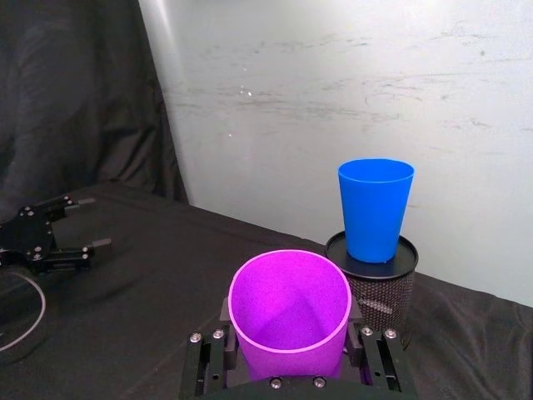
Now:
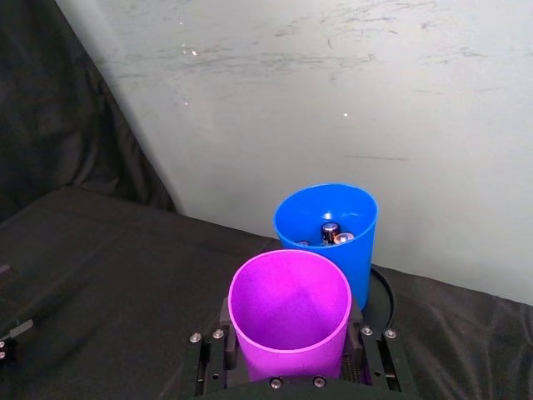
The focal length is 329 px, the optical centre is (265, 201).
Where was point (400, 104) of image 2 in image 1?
[417, 157]
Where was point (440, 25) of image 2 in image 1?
[456, 98]
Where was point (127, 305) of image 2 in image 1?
[168, 267]
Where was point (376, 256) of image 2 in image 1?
hidden
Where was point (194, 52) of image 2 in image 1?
[249, 93]
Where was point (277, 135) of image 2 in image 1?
[306, 172]
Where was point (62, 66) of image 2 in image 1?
[137, 84]
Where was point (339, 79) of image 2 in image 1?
[369, 130]
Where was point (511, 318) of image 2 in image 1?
[505, 309]
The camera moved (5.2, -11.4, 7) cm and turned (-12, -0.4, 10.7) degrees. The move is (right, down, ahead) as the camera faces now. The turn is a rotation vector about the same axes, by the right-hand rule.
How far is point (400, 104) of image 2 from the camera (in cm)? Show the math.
Match in image 1: (417, 157)
Lens distortion: small
Corrected for the turn = (417, 157) rotated by (12, 0.4, -10.7) degrees = (411, 54)
Parallax in y = 54 - 104 = -50 px
Pixels from centre = 54 - 201 = -147 px
Depth = (focal length × move down - pixels from centre × move ahead) / parallax = (329 × (-11.4) - (-147) × 7) / (-50) = (-3750.6 - (-1029)) / (-50) = -2721.6 / (-50) = 54.4 cm
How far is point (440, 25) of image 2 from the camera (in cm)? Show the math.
Match in image 1: (456, 98)
Lens distortion: small
Corrected for the turn = (456, 98) rotated by (12, 0.4, -10.7) degrees = (448, -24)
Parallax in y = -24 - 25 = -49 px
Pixels from centre = -24 - 201 = -225 px
Depth = (focal length × move down - pixels from centre × move ahead) / parallax = (329 × (-11.4) - (-225) × 7) / (-49) = (-3750.6 - (-1575)) / (-49) = -2175.6 / (-49) = 44.4 cm
